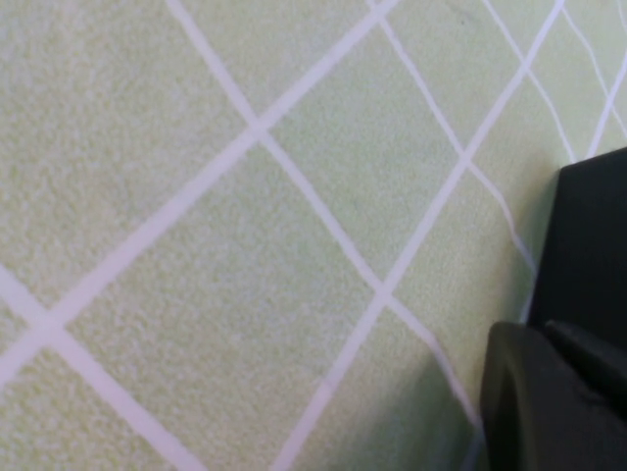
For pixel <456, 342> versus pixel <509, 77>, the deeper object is pixel <509, 77>.
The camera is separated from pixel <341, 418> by 9.9 centimeters.
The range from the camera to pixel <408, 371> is 11.2 centimeters.
